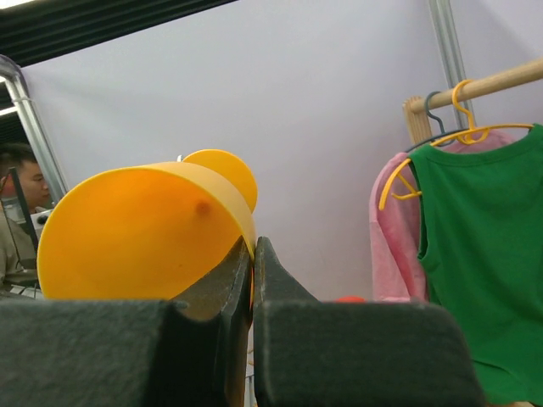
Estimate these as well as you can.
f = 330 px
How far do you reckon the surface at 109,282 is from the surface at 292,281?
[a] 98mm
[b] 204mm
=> [a]
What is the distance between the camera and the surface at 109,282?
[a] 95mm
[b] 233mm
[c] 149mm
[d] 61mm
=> [c]
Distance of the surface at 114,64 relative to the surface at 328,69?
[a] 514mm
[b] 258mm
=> [a]
